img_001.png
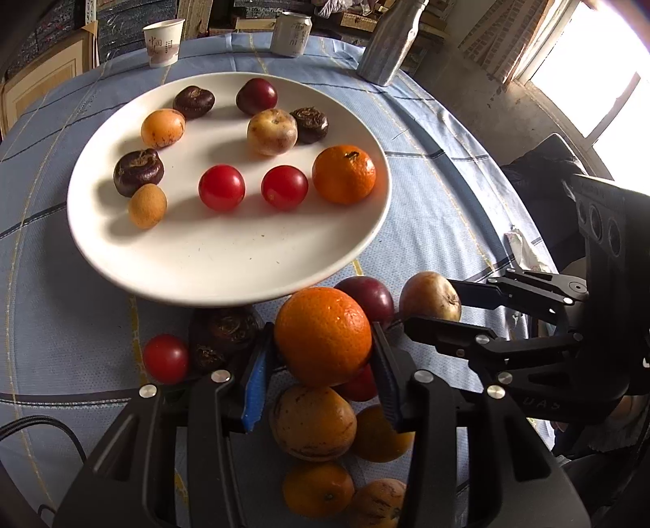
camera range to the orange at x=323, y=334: 9.3 cm
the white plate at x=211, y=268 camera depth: 13.7 cm
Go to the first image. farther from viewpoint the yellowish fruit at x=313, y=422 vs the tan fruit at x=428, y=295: The tan fruit
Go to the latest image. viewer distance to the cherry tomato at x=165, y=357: 10.1 cm
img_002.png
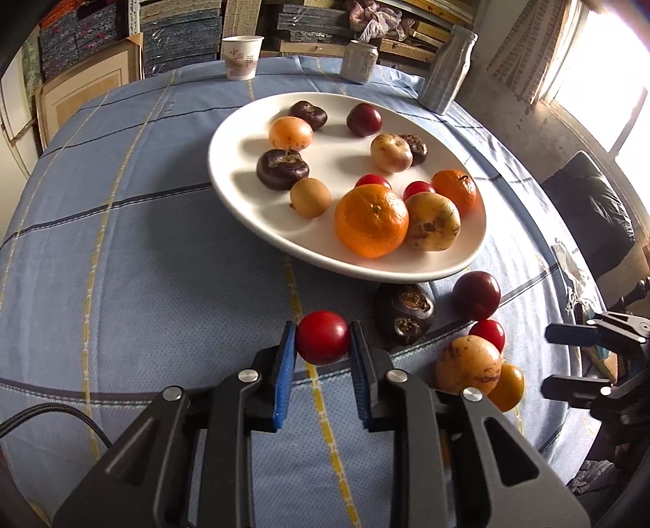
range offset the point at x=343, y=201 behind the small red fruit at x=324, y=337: 4.0 cm
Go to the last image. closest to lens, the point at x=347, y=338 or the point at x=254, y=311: The point at x=347, y=338
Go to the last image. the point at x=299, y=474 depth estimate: 10.5 cm
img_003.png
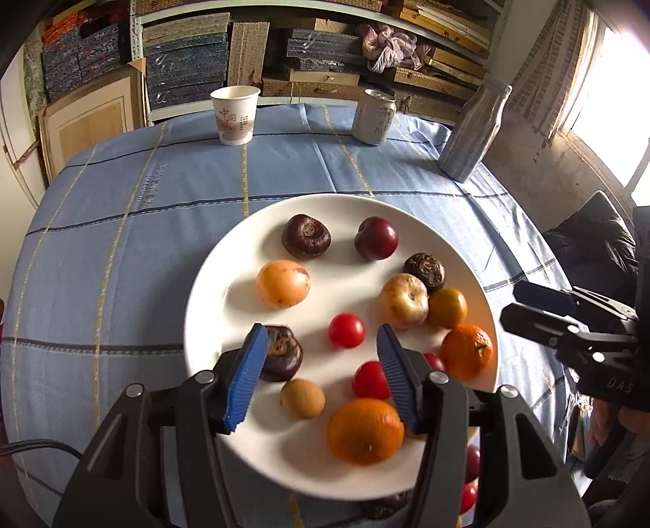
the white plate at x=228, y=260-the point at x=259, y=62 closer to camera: The white plate at x=228, y=260
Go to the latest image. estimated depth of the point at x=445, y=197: 34.2 cm
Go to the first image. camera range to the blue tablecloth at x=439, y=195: 25.1 cm
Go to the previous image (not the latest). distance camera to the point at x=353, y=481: 10.6 cm
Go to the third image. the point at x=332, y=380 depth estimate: 17.0 cm
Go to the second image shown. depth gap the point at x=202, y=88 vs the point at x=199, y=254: 14.3 cm
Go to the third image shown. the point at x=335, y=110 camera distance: 42.8 cm
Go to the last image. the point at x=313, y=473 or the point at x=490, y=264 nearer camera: The point at x=313, y=473
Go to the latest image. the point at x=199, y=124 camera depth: 35.3 cm
